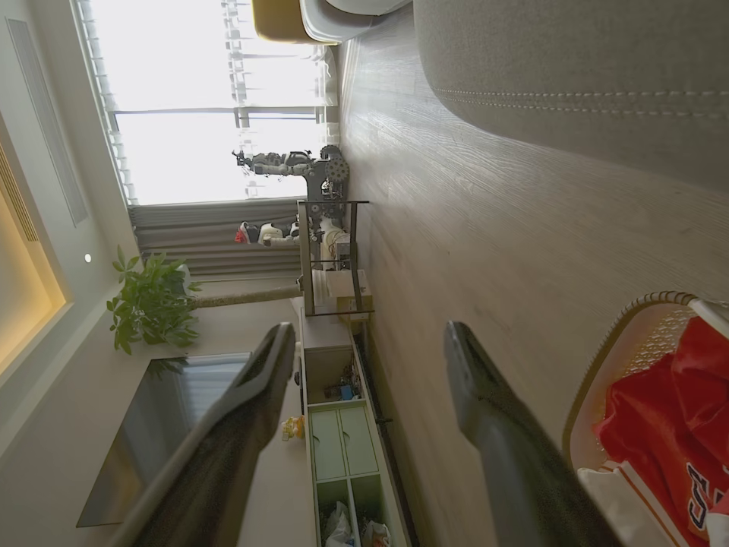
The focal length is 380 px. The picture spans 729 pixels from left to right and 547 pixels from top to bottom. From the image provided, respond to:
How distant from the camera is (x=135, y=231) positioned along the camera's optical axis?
4065mm

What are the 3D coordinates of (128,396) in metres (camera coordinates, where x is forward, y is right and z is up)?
(3.034, -1.906, -0.993)

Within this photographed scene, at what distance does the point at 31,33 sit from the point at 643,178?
15.109 ft

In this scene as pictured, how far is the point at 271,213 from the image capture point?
13.299 feet

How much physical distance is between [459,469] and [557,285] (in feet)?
2.876

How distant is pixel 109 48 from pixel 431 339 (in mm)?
4025

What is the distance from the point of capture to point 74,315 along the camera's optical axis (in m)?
3.464

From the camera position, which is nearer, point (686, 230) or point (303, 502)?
point (686, 230)

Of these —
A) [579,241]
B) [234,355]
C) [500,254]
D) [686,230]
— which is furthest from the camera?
[234,355]

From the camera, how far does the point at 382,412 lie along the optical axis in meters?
2.619

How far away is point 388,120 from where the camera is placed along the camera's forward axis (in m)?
1.897

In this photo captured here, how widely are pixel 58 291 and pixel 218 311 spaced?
4.469 feet

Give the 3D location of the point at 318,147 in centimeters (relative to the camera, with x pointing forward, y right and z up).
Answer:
(383.7, -46.9, 127.4)

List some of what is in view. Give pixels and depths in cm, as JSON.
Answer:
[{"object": "basket", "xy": [639, 305], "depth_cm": 36.8}, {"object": "low cabinet", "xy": [336, 447], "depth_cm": 183.4}, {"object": "potted plant", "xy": [149, 305], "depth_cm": 361.3}, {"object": "metal shelf", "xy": [328, 250], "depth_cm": 337.9}]

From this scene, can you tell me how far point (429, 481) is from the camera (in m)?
1.651

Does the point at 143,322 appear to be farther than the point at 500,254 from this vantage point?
Yes

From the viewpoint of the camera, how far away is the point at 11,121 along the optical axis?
2906 mm

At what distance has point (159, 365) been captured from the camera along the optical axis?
316.3cm
